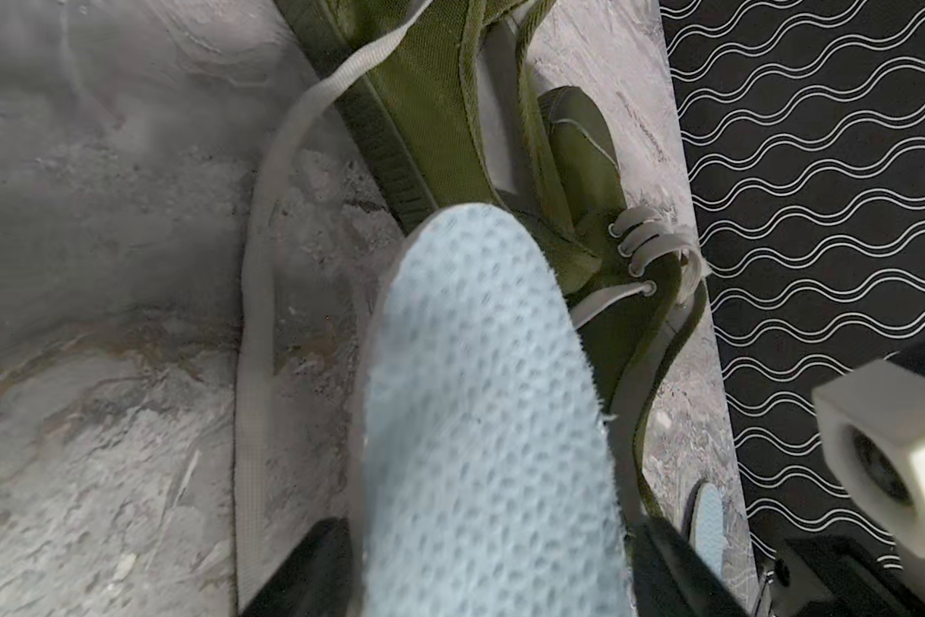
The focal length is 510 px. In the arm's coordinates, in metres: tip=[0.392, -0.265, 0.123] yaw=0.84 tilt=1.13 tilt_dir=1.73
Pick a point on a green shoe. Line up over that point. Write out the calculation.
Green shoe: at (640, 302)
Where the gripper would land: (496, 550)
Offset right in the picture ≈ 0.154 m
Offset up in the picture ≈ 0.078 m
Picture right, in the arm's axes = (cos(yaw), sin(yaw)) = (cos(0.84), sin(0.84)) = (0.667, 0.745)
Picture up, in the arm's axes = (-sin(yaw), cos(yaw)) = (-0.745, 0.667)
Move = offset right * picture right + offset up * picture up = 0.154 * (0.667, 0.745) + 0.078 * (-0.745, 0.667) = (0.045, 0.167) m
New position = tip + move = (0.392, -0.265) + (0.045, 0.167) = (0.437, -0.098) m
Distance to move = sqrt(0.045^2 + 0.167^2) = 0.173 m
Lined up before the move (within 0.02 m)? 0.173 >= 0.02, so no
